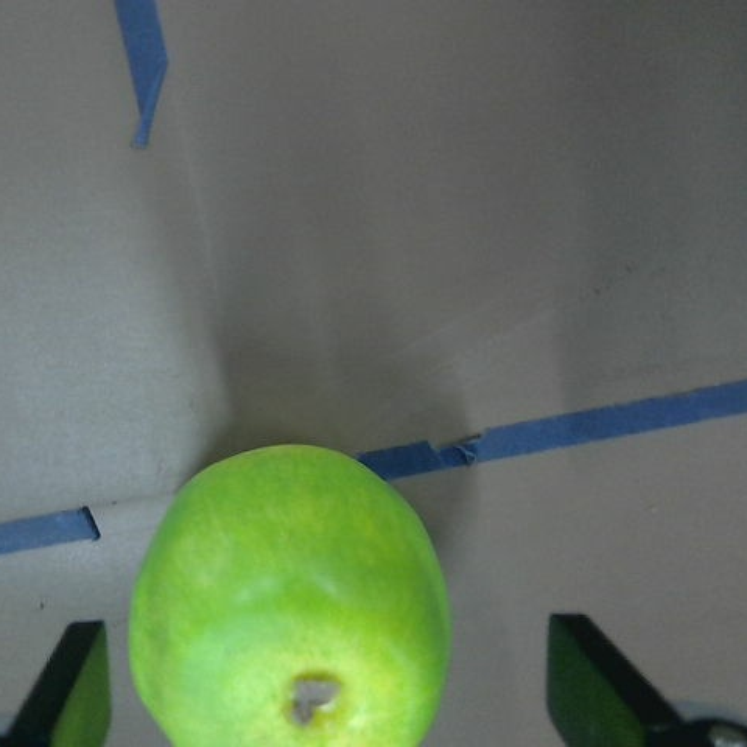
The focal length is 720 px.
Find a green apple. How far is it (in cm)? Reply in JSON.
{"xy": [288, 623], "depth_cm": 14.9}
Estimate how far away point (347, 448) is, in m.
0.20
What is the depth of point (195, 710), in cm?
15.3
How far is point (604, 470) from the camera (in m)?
0.20
